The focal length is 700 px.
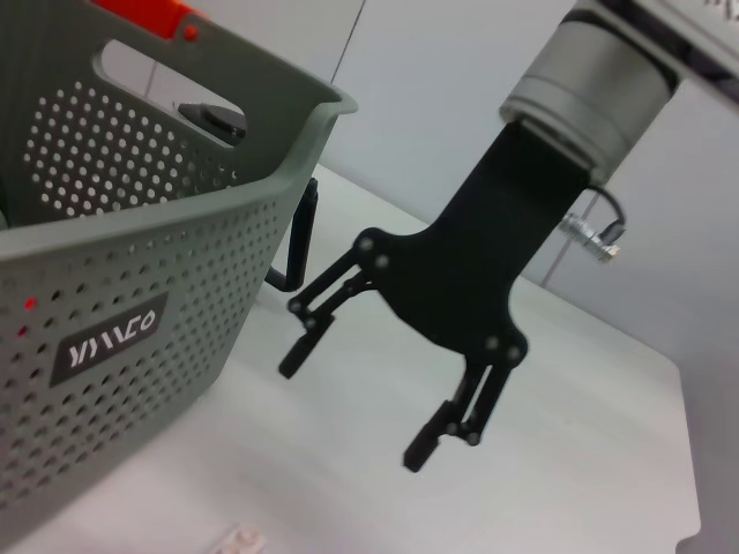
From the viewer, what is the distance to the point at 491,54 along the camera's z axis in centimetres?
89.0

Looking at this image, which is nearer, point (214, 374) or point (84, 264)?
point (84, 264)

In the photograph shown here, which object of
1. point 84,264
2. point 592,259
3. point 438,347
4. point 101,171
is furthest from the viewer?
point 592,259

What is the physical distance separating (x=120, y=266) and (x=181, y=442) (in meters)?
0.169

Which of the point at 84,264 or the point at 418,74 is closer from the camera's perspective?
the point at 84,264

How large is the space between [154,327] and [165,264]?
33mm

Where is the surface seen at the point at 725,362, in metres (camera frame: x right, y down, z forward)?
(0.440, 0.099, 0.860)

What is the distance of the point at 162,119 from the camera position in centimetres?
43.9

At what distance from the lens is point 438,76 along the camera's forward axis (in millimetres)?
921

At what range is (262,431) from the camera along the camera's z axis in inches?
16.43

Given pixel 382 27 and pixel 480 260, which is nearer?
pixel 480 260

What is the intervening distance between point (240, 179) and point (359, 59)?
1.923ft

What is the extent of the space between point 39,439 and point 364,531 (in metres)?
0.189

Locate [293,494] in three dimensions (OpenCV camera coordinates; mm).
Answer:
(-37, 116, 382)

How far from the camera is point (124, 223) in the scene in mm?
220

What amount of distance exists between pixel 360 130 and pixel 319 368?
546mm

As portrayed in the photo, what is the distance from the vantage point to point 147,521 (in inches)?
12.84

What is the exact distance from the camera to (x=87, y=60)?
0.443m

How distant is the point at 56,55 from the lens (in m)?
0.445

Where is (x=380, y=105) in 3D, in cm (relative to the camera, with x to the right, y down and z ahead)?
(2.5, -24.0, 96.0)

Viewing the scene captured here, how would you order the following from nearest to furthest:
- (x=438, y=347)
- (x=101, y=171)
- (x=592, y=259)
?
(x=101, y=171) < (x=438, y=347) < (x=592, y=259)

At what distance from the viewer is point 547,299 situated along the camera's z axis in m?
0.884

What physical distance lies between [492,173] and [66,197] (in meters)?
0.309
